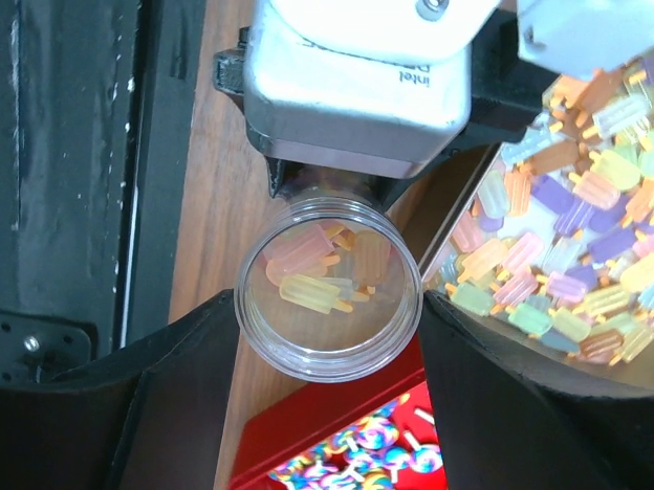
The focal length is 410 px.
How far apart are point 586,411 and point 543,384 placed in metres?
0.020

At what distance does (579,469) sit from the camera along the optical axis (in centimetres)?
5.7

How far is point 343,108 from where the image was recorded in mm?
70

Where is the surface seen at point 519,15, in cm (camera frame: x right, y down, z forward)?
(3.4, -4.1, 7.3)

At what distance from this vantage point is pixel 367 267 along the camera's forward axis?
0.498 ft

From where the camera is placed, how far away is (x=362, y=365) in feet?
0.484

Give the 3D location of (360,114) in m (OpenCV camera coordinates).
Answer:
(0.006, -0.022, 0.070)

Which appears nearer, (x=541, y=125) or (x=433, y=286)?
(x=541, y=125)

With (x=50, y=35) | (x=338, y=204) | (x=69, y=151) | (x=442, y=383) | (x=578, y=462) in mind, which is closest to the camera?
(x=578, y=462)

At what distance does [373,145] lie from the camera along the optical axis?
8.1cm

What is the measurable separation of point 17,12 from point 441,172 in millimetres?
243

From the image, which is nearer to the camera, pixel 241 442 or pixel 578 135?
pixel 578 135

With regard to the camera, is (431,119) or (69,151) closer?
(431,119)

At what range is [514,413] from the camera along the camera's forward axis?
0.071 meters

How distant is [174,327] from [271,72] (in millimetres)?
70

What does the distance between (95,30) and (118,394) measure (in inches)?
9.04

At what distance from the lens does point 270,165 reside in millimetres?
209

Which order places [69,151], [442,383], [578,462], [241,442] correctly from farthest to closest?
[241,442] → [69,151] → [442,383] → [578,462]

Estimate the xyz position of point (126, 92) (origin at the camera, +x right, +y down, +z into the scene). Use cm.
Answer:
(-11.3, -8.6, 23.3)

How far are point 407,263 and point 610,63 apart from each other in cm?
8.4

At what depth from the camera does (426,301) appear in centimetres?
13.8

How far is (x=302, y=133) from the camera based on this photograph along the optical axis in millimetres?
80
